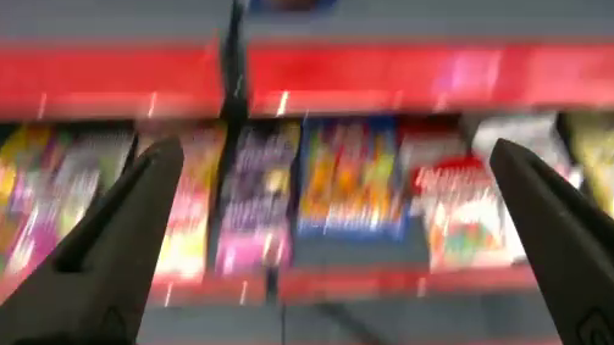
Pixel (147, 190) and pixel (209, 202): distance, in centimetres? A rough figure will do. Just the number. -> 52
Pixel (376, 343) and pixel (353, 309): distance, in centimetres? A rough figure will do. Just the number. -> 9
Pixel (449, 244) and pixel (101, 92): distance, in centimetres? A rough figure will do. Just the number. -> 52
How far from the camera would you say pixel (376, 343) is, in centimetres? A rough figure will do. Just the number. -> 92
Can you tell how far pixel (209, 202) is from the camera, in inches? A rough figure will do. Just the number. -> 24
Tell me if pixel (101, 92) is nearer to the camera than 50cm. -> yes
